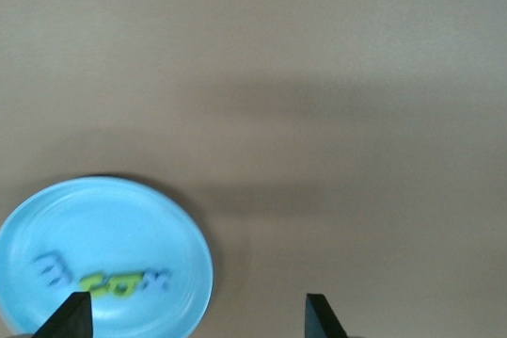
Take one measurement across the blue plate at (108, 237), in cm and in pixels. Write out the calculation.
Physical size ≈ 19.7 cm
Edges: (5, 220), (199, 319)
Size in pixels = √((199 - 5)² + (319 - 220)²) = 218 px
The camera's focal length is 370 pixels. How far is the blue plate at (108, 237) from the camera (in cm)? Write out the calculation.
Distance from the camera = focal length × physical size / size in pixels = 370 × 19.7 / 218 = 33.4 cm
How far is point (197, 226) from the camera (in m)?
0.35
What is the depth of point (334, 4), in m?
0.30
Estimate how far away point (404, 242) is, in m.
0.38
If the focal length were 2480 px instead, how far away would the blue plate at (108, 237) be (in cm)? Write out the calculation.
Distance from the camera = focal length × physical size / size in pixels = 2480 × 19.7 / 218 = 224.1 cm
